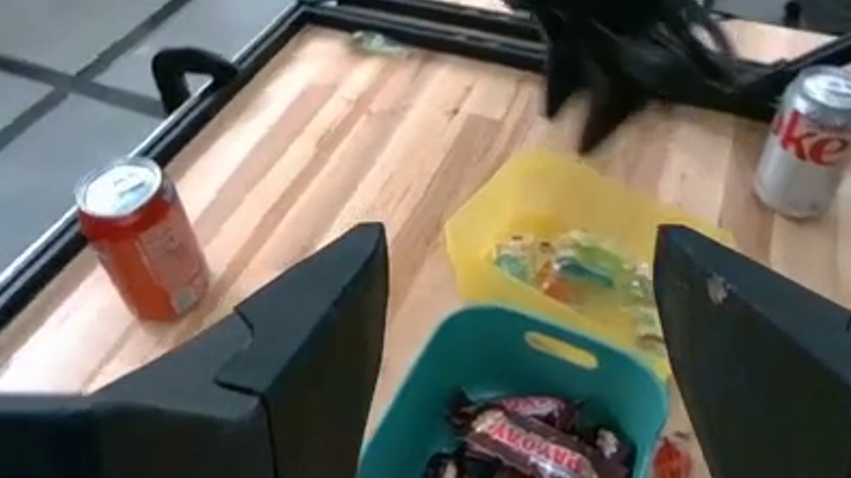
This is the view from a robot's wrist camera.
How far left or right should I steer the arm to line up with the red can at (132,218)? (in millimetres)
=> Left: 230 mm.
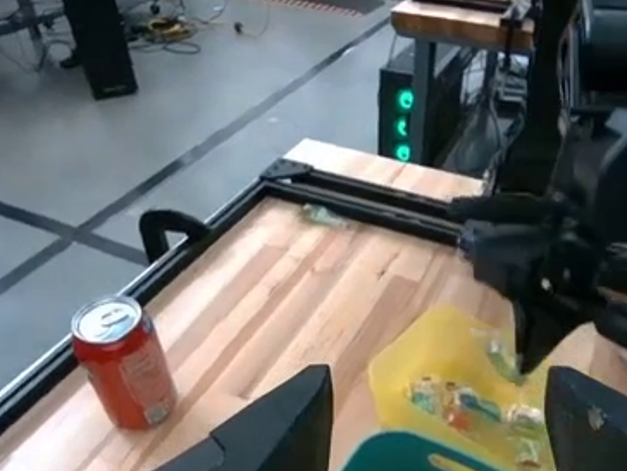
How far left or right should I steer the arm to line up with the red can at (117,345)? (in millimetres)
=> Left: 236 mm.
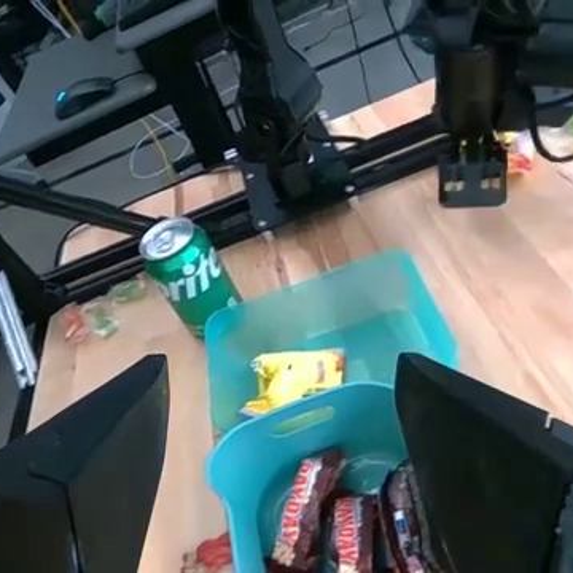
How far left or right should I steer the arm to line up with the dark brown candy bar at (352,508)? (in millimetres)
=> Right: 63 mm.
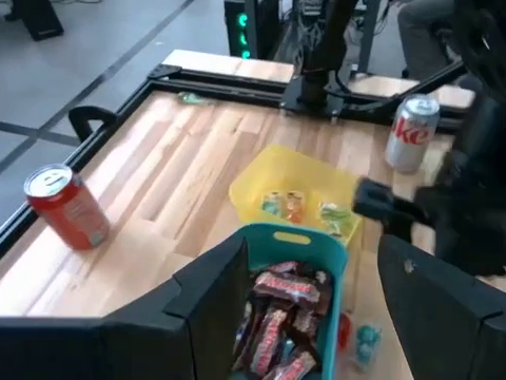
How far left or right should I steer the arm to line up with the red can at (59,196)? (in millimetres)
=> Left: 290 mm.
